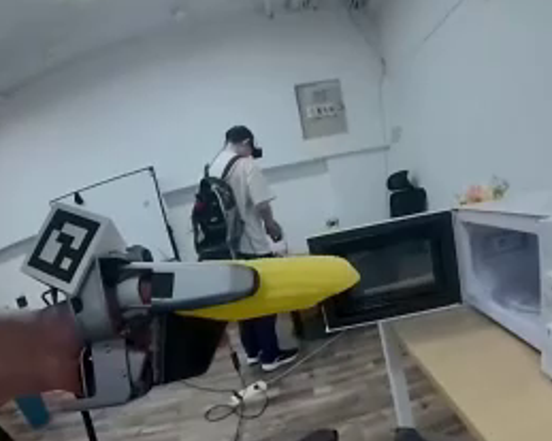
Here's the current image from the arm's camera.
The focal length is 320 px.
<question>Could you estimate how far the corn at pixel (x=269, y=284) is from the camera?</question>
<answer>Maybe 25.0 cm.</answer>
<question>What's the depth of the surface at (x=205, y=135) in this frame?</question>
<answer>The surface at (x=205, y=135) sits about 307.4 cm away.</answer>
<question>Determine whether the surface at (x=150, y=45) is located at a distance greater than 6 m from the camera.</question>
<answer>no</answer>
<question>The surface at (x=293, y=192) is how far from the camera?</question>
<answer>I'd say 310.6 cm.</answer>
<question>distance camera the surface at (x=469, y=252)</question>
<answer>64.2 cm, roughly.</answer>
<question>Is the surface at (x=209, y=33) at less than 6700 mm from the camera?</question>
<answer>yes</answer>
